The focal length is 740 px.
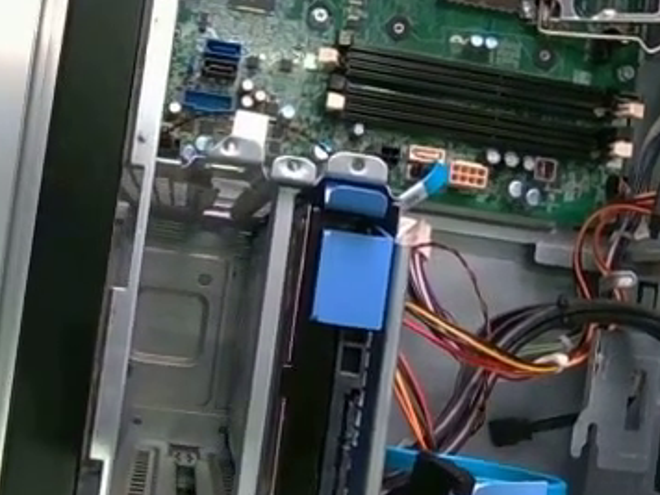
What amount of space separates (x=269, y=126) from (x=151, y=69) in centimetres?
15.6

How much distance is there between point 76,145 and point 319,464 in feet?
0.359

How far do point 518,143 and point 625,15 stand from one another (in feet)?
0.257

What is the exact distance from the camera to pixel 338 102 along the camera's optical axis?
0.329 metres

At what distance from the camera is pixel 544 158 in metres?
0.366

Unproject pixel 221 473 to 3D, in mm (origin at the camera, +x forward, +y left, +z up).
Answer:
(302, 45, -95)

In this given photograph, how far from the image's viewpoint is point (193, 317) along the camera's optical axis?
34.8 centimetres

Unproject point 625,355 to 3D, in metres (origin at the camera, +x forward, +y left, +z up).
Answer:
(0.331, -0.128, -0.047)

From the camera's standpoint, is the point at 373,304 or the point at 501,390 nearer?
the point at 373,304

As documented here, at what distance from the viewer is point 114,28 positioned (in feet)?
0.589

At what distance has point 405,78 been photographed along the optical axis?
0.351 metres

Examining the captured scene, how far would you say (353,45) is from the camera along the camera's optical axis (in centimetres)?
34.4

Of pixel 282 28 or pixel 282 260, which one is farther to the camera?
pixel 282 28

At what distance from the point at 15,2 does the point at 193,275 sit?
156mm

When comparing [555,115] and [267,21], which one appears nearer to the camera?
[267,21]

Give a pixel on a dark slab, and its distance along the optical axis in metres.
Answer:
(321, 418), 0.207 metres

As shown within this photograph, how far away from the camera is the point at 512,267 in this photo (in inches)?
14.89

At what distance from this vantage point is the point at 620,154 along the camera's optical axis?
1.170 ft
